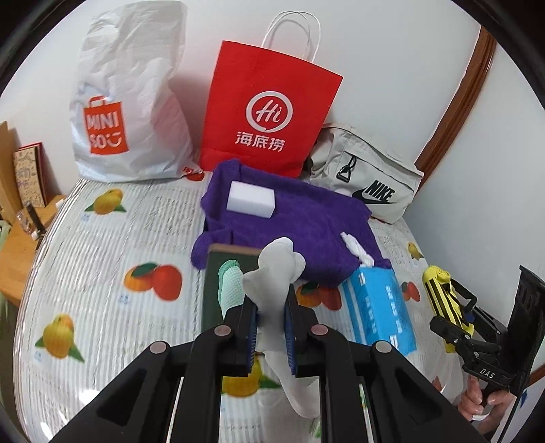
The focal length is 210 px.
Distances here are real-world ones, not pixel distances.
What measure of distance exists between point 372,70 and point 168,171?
54.2 centimetres

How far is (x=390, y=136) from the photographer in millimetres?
525

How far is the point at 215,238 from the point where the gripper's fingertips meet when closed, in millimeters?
172

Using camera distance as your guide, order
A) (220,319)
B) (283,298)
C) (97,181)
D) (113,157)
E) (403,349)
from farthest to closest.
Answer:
(97,181)
(113,157)
(403,349)
(220,319)
(283,298)

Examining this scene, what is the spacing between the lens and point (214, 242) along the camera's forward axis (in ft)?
0.88

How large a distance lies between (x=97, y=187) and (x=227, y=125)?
28.2 cm

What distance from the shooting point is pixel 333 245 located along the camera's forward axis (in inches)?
14.92

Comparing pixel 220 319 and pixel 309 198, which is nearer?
pixel 220 319

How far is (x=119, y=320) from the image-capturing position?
19.4cm

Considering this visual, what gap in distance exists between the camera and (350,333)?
0.29 metres

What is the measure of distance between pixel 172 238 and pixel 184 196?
0.314 feet

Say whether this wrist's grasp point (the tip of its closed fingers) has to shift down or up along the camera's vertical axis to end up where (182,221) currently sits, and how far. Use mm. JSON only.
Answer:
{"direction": "up", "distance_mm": 60}

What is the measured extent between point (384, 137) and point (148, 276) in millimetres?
697

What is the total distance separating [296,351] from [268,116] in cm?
38.0

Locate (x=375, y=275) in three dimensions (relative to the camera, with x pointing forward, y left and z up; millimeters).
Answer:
(296, -167, -61)

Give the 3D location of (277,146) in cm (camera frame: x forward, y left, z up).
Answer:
(39.4, -1.6, 18.3)

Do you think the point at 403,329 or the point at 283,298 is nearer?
the point at 283,298

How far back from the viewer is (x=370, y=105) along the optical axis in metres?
0.44

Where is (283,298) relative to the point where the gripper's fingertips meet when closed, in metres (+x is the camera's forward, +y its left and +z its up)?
(-0.028, -0.007, 0.004)

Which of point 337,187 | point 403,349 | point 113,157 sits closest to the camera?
point 403,349

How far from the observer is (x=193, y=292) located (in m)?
0.26

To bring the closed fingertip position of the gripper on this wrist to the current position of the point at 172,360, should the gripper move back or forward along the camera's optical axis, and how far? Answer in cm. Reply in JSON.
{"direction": "back", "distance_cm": 6.5}

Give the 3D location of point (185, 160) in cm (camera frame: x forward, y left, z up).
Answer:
(37.3, 16.7, 15.2)

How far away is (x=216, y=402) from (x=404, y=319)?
31.8cm

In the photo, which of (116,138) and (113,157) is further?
(113,157)

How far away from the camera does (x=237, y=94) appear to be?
301 mm

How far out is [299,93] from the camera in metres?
0.31
